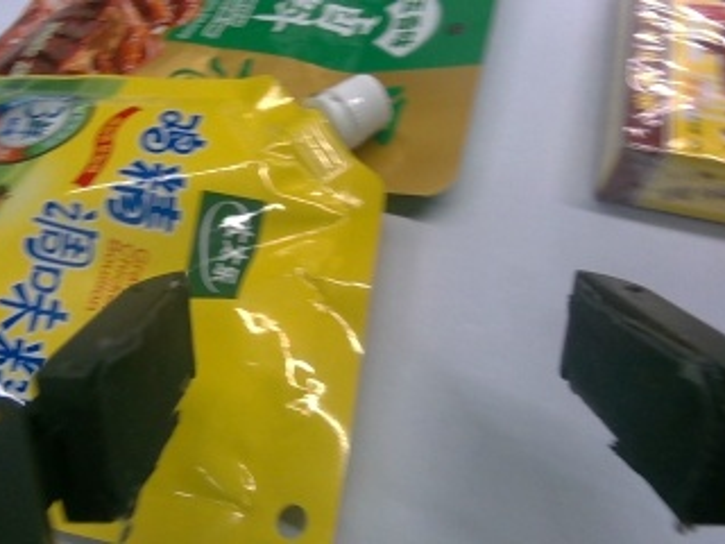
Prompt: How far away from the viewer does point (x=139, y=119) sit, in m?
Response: 0.154 meters

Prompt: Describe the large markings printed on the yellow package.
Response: It has large blue Chinese characters with white outlines.

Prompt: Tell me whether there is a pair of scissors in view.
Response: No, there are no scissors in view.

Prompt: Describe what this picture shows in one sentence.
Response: Two dark gripper fingers are over a pale surface holding a shiny yellow pouch with a white cap, a green and tan packet, and part of a yellow and dark red box.

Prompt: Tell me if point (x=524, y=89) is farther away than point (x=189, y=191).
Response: yes

